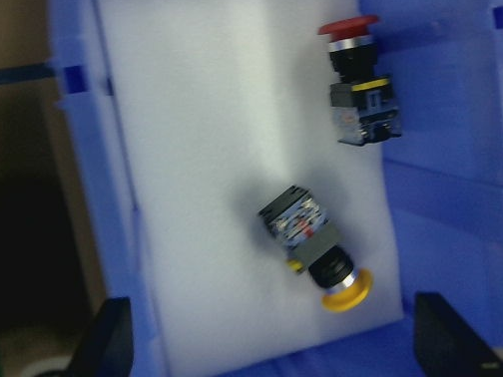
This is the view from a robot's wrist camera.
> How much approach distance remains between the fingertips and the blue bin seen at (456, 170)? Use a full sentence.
To be level with the blue bin seen at (456, 170), the gripper must still advance 10.1 cm.
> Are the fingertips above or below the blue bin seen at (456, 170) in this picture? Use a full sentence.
The fingertips appear below the blue bin seen at (456, 170) in the picture.
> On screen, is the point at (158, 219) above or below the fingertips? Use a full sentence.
The point at (158, 219) appears above the fingertips in the image.
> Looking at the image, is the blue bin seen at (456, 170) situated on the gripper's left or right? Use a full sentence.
Relative to the end effector, the blue bin seen at (456, 170) falls on the right.
